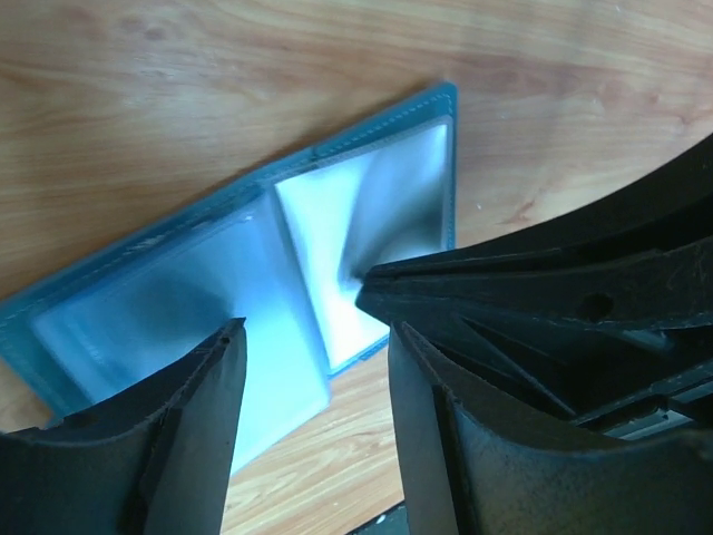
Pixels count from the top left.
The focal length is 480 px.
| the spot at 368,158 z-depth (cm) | 15.7 |
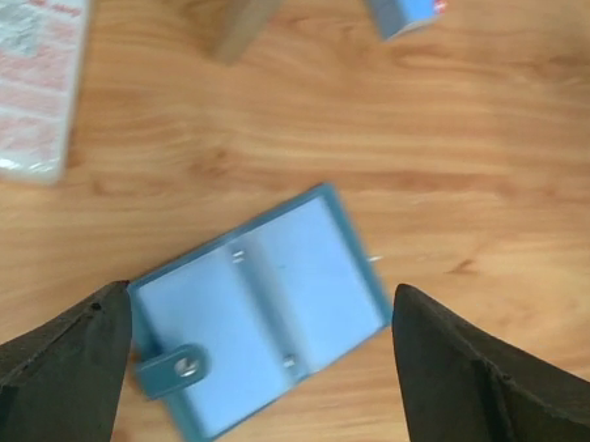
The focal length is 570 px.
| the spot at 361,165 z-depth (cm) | 39.3 |
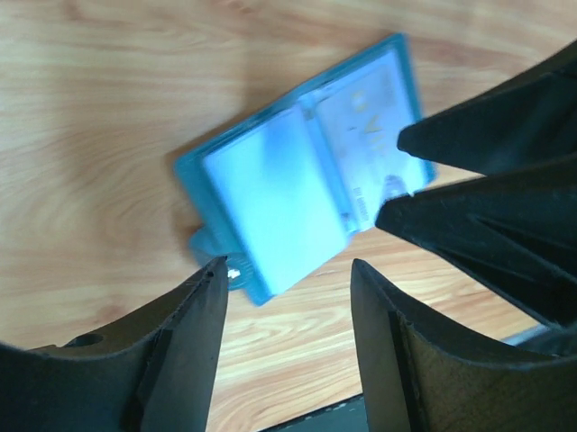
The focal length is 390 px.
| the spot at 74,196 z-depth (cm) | 17.6 |
